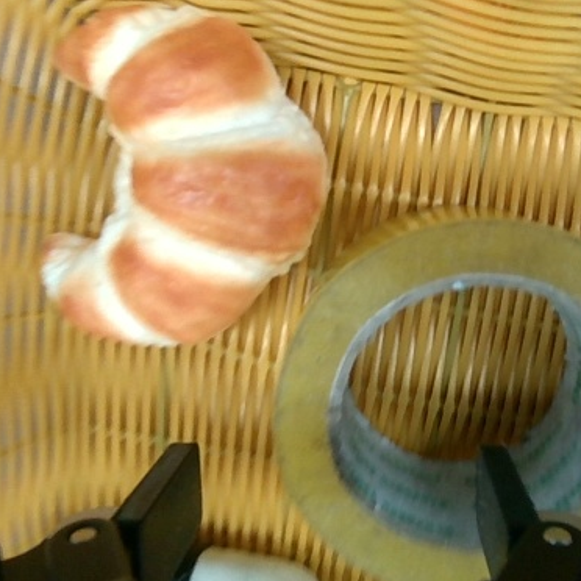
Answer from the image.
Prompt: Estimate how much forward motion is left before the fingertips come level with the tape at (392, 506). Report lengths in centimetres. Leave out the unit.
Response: 1.7

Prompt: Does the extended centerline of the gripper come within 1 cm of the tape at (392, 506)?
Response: no

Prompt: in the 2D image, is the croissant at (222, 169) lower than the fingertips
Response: no

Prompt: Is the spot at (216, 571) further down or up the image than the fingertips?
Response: down

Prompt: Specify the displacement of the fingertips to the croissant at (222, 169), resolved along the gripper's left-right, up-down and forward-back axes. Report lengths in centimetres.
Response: left 2.9, up 8.7, back 0.2

